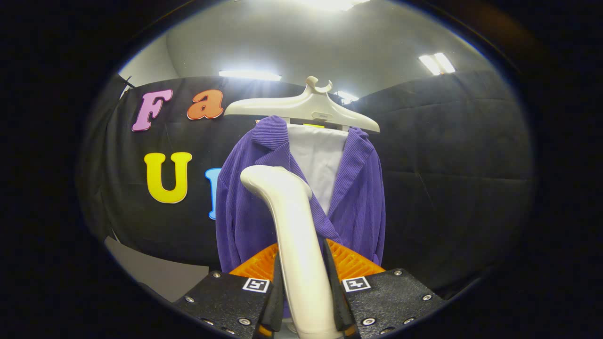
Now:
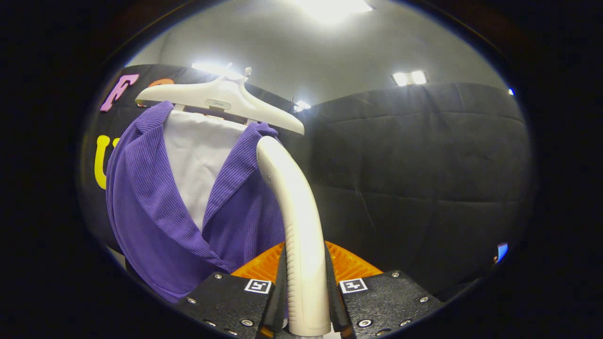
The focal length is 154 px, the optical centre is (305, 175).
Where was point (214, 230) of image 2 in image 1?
[338, 215]
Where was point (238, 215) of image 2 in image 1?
[355, 200]
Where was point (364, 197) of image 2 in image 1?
[423, 178]
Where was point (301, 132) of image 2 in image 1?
[378, 130]
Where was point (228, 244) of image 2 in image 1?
[347, 223]
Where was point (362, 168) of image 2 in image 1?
[419, 153]
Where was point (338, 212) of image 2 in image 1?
[402, 193]
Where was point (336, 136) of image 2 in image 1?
[391, 124]
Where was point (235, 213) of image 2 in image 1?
[353, 199]
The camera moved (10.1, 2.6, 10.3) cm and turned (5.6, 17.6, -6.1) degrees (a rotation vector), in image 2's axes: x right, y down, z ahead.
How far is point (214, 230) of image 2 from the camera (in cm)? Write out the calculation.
Same point in image 1: (338, 215)
Lens distortion: too large to triangulate
Depth: about 18.8 cm
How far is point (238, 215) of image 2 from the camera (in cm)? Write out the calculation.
Same point in image 1: (355, 200)
Lens distortion: too large to triangulate
Depth: about 21.4 cm
